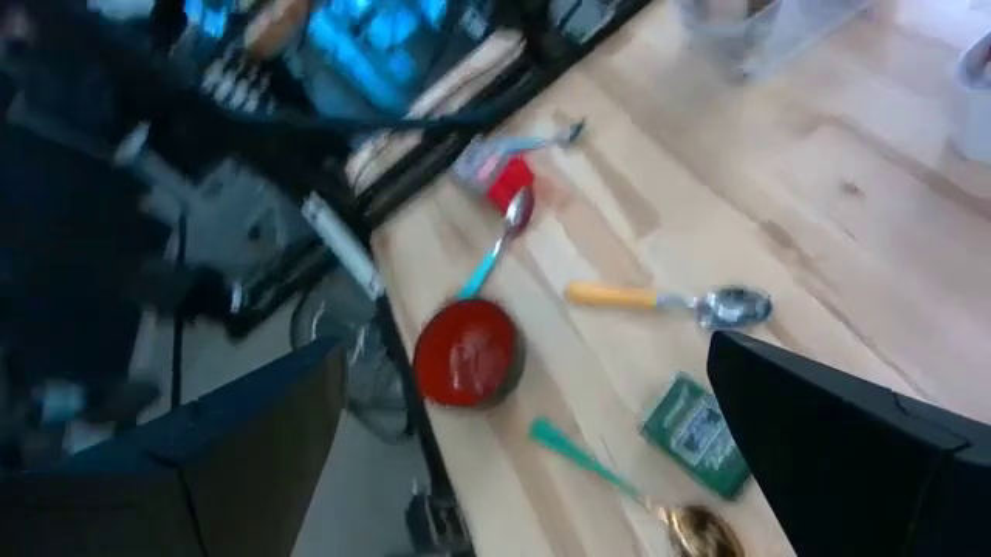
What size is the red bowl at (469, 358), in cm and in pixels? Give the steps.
Actual size ≈ 10.2 cm
Edges: (469, 299), (469, 406)
Size in pixels = 406 − 299 = 107 px
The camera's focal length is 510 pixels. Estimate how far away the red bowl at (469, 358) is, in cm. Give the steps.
Depth = focal length × actual size ÷ size in pixels = 510 × 10.2 ÷ 107 = 48.6 cm
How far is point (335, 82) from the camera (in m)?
1.671
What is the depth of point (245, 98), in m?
1.582
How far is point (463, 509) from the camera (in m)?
0.473
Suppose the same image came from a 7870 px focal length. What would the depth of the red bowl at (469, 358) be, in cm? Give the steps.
Depth = focal length × actual size ÷ size in pixels = 7870 × 10.2 ÷ 107 = 750.2 cm
